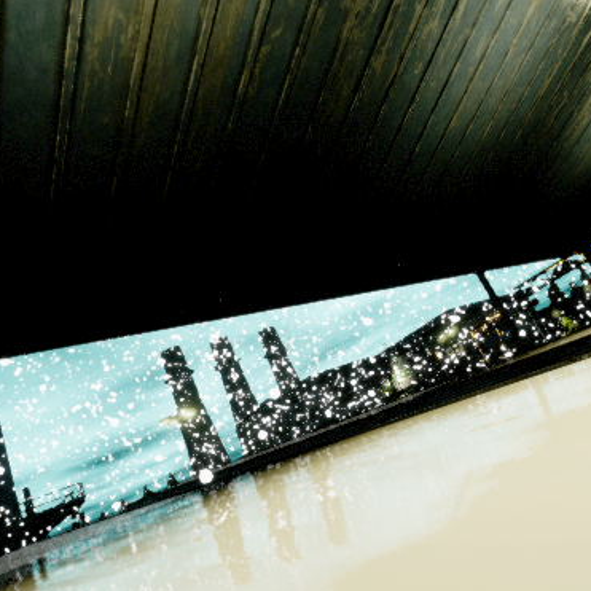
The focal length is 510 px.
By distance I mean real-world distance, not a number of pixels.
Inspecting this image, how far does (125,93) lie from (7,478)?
3863 centimetres

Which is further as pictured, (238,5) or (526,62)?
(526,62)

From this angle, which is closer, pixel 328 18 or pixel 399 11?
pixel 328 18

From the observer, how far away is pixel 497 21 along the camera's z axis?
5866mm

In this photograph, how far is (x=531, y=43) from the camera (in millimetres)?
6527

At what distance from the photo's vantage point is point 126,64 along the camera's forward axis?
381 cm

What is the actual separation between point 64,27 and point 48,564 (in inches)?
135

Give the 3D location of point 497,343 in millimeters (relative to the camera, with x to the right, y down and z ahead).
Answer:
(31601, 7271, 77980)

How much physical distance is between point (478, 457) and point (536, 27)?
23.2ft

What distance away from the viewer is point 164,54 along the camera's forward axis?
392cm

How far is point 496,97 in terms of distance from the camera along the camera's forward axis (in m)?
6.84

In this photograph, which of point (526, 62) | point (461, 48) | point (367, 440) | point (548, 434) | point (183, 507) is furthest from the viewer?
point (526, 62)

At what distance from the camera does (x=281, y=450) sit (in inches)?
331

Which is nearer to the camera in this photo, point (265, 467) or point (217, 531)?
point (217, 531)

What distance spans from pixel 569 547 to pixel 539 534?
64 mm

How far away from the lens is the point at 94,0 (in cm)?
343

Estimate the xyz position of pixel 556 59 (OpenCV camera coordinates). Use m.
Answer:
(3.82, -3.45, 7.12)

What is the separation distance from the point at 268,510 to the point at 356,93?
4.69m

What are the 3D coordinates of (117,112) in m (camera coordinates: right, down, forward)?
(-1.38, -1.44, 4.00)

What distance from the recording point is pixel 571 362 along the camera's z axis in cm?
244

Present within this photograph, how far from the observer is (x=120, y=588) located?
4.32 feet

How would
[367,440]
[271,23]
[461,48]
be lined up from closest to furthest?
[367,440] < [271,23] < [461,48]

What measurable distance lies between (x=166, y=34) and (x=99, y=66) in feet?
1.82
